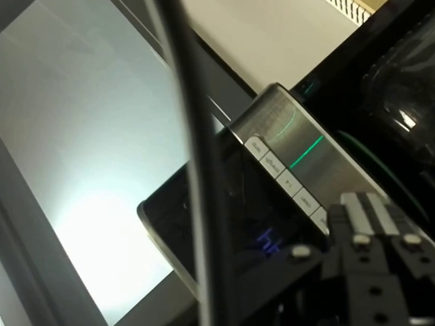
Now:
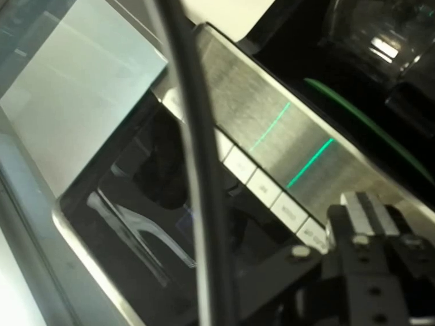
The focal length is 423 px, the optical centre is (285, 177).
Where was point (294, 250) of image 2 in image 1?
on the gripper
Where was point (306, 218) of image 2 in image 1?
hidden
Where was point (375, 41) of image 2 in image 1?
[400, 114]
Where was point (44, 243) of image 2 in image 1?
[16, 223]
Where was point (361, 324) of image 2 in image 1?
on the gripper
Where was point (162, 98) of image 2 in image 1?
[241, 141]
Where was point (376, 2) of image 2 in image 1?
[404, 86]
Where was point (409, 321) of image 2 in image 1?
on the gripper
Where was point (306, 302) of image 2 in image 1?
on the gripper
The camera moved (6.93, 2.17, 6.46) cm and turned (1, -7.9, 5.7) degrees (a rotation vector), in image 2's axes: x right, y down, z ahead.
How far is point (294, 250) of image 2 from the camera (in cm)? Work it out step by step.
Match in image 1: it moves with the camera, so can't triangulate
Depth by eye ≈ 12.0 cm
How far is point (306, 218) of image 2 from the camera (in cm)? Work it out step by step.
Match in image 1: hidden, so can't triangulate
Depth by eye ≈ 17.7 cm
